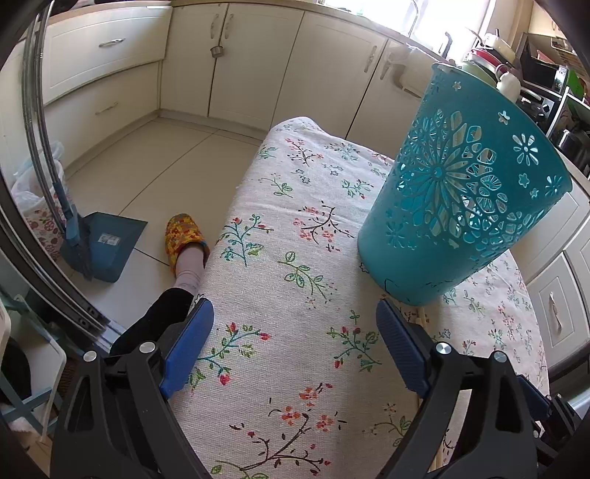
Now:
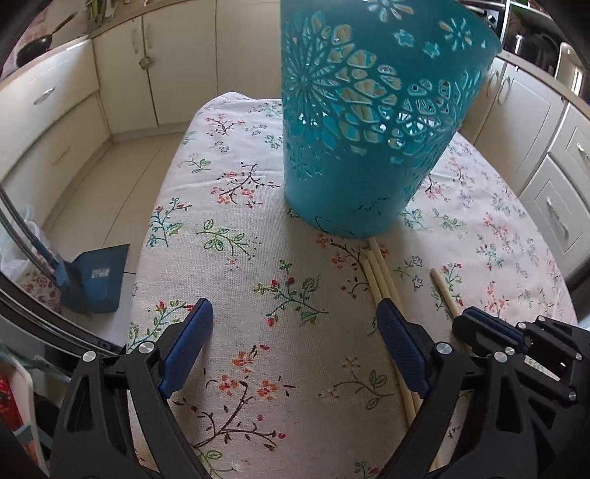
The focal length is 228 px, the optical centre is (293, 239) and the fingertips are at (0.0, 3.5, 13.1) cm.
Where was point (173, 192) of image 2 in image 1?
[253, 208]
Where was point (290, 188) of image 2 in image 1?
[369, 245]
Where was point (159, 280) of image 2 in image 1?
[233, 299]
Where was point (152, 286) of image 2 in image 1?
[225, 304]
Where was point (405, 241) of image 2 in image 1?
[441, 315]
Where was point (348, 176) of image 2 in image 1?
[434, 259]
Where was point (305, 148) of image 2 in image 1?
[409, 224]
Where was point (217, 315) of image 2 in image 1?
[291, 349]
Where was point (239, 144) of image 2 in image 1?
[319, 180]
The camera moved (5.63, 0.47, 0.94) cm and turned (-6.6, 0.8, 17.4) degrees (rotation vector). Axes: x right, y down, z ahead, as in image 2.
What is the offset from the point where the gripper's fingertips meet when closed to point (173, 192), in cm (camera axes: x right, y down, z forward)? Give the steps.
Same point in image 1: (253, 208)
Lens distortion: too large to triangulate
Depth by eye ≈ 16.7 cm
Right of the camera ≈ -10.0 cm
Down from the camera ≈ -3.8 cm
From the fingertips = (right, down, depth) − fingertips = (-10.0, -3.8, 16.7) − (0.0, 3.5, 13.1) = (-10.0, -7.3, 3.6) cm
Would closing now pinch that exact spot? no
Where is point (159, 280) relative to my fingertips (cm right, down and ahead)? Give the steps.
Same point in image 1: (233, 299)
Lens distortion: too large to triangulate
Depth by eye ≈ 12.2 cm
Right of the camera ≈ -8.3 cm
Down from the camera ≈ 2.6 cm
From the fingertips = (right, down, depth) − fingertips = (-8.3, 2.6, 12.2) − (0.0, 3.5, 13.1) = (-8.3, -0.9, -0.9) cm
Would closing now pinch that exact spot? no
